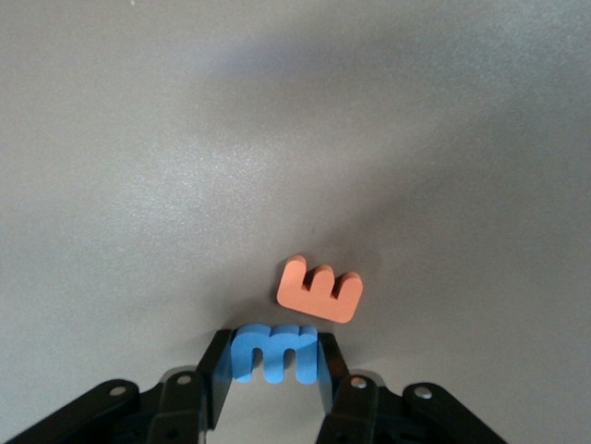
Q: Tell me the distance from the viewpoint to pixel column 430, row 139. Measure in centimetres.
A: 13.3 cm
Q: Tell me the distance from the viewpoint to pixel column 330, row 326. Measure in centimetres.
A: 15.3 cm
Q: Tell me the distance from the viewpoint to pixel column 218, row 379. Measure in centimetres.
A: 13.2 cm
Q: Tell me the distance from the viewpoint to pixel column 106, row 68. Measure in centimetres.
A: 13.3 cm
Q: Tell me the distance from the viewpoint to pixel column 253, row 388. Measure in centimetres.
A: 16.2 cm
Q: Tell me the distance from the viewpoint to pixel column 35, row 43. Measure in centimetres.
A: 13.2 cm
